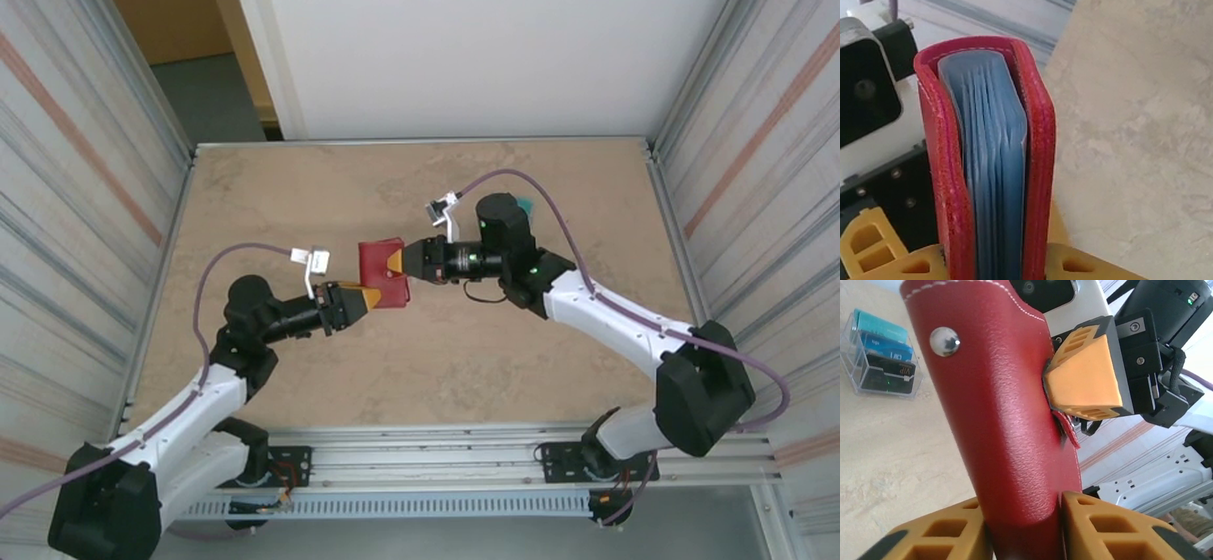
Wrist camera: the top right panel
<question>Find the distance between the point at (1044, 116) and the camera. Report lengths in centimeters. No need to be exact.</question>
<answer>about 7 centimeters</answer>
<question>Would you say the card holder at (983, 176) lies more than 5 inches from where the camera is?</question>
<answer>no</answer>
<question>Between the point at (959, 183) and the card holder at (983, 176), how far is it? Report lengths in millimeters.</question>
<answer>about 4 millimeters</answer>
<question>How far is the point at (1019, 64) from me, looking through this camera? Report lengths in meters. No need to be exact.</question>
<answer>about 0.08 meters</answer>
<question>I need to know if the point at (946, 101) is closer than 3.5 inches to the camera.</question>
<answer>yes</answer>
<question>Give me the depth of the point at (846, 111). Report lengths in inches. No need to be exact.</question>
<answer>about 7 inches</answer>
